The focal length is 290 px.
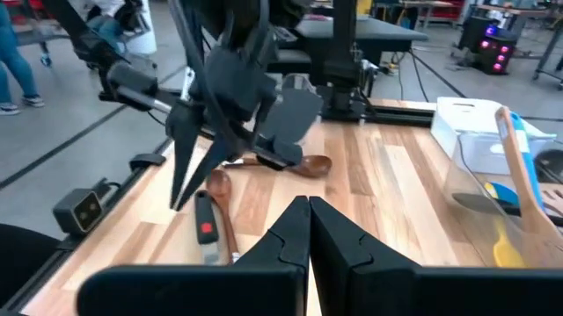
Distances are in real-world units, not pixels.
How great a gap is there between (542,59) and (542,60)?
0.014 meters

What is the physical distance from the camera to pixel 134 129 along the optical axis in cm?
249.8

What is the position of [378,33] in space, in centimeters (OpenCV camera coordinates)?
(35.4, -46.0, 103.8)

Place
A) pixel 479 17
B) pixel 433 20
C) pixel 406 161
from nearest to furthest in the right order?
pixel 406 161, pixel 479 17, pixel 433 20

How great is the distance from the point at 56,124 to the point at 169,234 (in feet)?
9.315

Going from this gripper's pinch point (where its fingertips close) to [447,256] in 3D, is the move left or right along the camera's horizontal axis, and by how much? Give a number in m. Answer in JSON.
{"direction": "right", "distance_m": 0.211}

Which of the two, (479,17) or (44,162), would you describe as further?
(479,17)

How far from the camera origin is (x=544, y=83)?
156.32 inches

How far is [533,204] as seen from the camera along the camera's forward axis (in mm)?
356

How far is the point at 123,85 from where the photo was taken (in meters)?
0.238

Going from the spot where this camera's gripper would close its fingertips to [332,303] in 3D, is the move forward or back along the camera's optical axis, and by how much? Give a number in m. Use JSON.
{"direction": "back", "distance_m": 0.038}

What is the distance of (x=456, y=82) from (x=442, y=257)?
4.247m

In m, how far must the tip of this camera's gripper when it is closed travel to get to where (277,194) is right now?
0.370

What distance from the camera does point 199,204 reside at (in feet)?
1.378

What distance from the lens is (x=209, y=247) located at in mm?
356

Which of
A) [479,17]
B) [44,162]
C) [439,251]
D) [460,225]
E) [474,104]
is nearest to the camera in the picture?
[439,251]

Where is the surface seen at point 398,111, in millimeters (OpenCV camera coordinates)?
(311, -127, 756)

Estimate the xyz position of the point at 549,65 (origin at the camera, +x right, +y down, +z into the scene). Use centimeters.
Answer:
(405.2, -143.2, 430.2)

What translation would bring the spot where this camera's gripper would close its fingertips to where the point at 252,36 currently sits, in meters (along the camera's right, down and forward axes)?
(-0.036, -0.131, 0.150)

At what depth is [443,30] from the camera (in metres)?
5.627

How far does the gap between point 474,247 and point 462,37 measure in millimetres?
5562

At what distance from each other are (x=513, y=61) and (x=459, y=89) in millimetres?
2417

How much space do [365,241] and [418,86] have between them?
407.2 centimetres

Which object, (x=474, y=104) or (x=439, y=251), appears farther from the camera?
(x=474, y=104)

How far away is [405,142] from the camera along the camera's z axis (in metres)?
0.642

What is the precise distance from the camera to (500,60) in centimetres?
416.7
